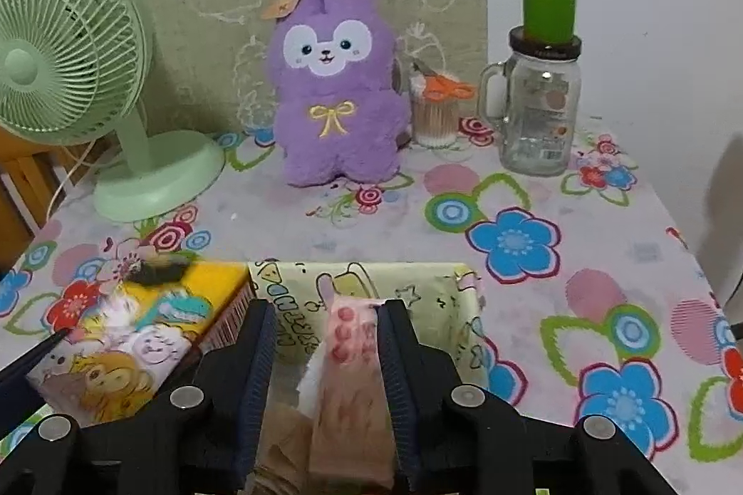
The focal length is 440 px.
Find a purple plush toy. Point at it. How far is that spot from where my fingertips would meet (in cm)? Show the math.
Where the fingertips would meet: at (328, 323), depth ≈ 12.9 cm
Purple plush toy: at (342, 118), depth ≈ 42.2 cm
Ahead = object depth - fingertip depth = 42.2 - 12.9 = 29.3 cm
Right of the fingertips ≈ 1.6 cm
Down from the fingertips ≈ -11.8 cm
Distance = sqrt(ahead^2 + right^2 + down^2) = sqrt(29.3^2 + 1.6^2 + (-11.8)^2) = 31.6 cm
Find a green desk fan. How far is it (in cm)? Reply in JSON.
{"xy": [49, 35], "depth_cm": 29.0}
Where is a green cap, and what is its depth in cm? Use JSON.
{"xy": [548, 6], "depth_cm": 32.7}
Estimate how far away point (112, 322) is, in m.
0.129
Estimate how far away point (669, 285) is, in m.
0.278
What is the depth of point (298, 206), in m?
0.438
